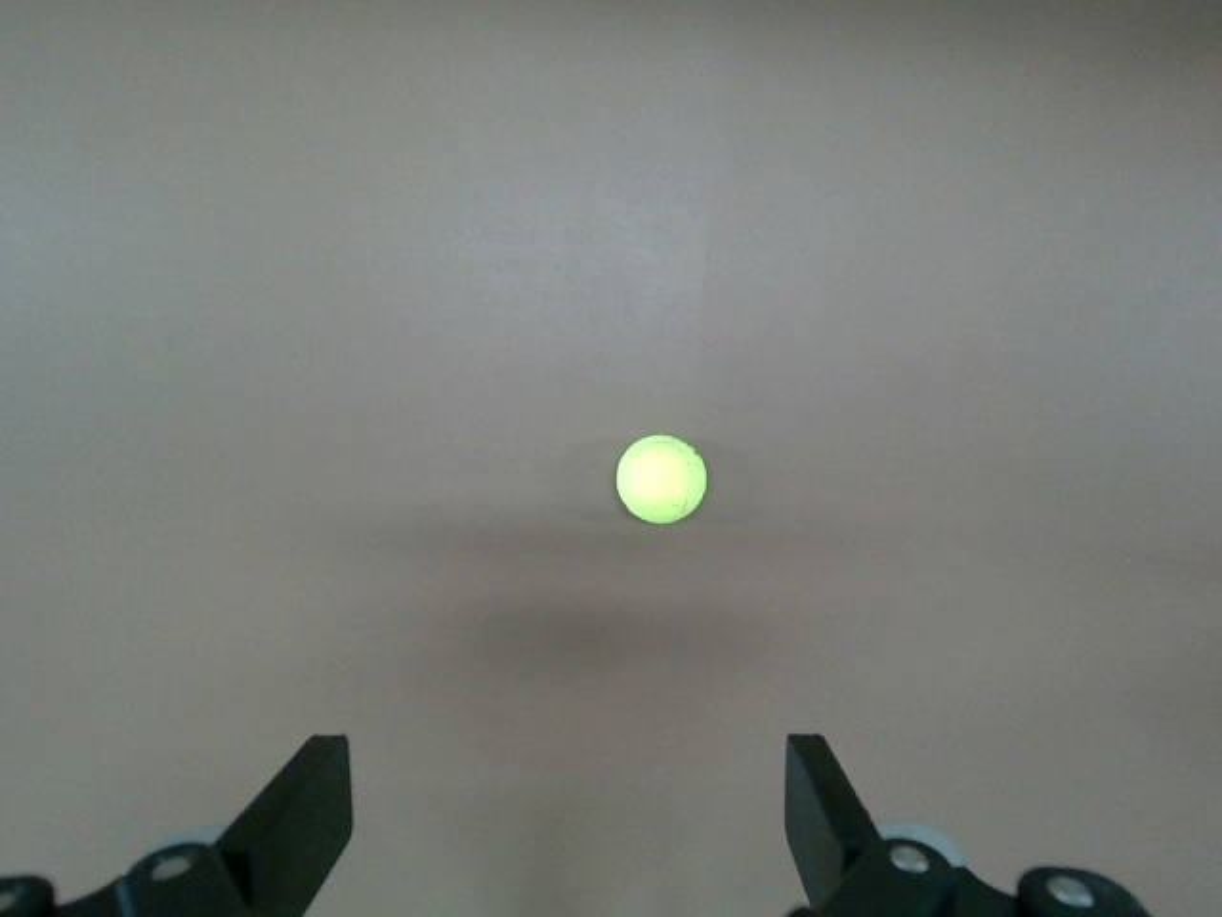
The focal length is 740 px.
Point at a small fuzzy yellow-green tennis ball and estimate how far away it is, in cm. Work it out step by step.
Location: (659, 476)
Edge pixels: (617, 479), (705, 479)
Apparent size = 705 - 617 = 88 px
True size ≈ 6.4 cm
Depth = focal length * true size / apparent size = 740 * 6.4 / 88 = 53.8 cm
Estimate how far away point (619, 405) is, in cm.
56.9
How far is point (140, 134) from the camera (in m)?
0.539
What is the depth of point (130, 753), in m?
0.606
